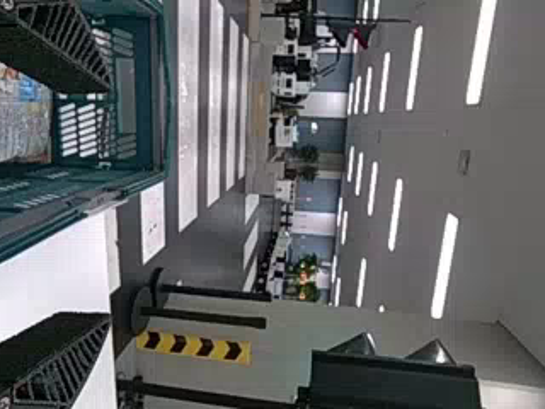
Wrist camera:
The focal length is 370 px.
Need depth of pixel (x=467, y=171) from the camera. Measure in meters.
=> 3.825 m.
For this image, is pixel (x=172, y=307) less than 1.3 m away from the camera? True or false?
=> False.
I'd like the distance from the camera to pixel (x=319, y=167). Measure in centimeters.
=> 1182.4 cm.
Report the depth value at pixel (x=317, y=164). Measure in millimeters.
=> 11826 mm.
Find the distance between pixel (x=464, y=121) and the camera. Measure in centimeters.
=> 398.0 cm.
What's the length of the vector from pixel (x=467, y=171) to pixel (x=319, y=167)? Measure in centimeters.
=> 805.7 cm.
